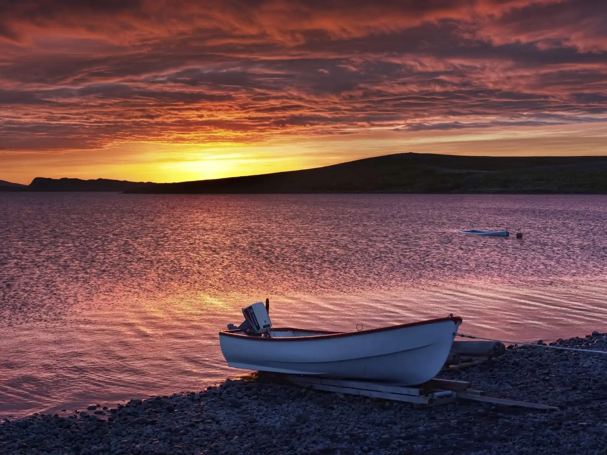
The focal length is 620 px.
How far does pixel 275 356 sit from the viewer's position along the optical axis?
15.0 m

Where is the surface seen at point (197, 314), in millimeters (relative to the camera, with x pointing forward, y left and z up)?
(24611, 4177, -3429)

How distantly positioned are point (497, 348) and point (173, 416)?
8244mm

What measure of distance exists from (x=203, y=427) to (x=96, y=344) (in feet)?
29.0

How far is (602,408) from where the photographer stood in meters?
12.5

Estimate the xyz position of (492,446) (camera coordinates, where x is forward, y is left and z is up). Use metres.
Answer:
(10.78, -3.24, -3.78)

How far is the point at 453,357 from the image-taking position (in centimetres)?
1579

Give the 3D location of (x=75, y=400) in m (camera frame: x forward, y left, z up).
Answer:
(14.50, 5.32, -4.05)

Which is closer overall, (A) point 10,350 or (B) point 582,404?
(B) point 582,404

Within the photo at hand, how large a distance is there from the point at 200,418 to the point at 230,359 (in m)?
3.21

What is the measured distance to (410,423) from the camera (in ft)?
39.9

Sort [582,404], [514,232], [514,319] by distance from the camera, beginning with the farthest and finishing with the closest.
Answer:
1. [514,232]
2. [514,319]
3. [582,404]

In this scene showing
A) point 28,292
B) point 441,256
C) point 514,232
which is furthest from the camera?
point 514,232

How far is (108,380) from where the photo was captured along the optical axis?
16.0 metres

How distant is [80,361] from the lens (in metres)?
17.7

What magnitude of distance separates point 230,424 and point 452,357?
6200 mm

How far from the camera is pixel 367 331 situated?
1377cm

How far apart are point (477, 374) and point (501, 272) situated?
2290 cm

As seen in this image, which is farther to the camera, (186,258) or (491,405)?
(186,258)

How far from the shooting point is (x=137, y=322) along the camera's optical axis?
75.9 feet

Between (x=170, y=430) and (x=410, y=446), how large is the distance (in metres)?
4.61

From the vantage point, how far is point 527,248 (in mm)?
53704
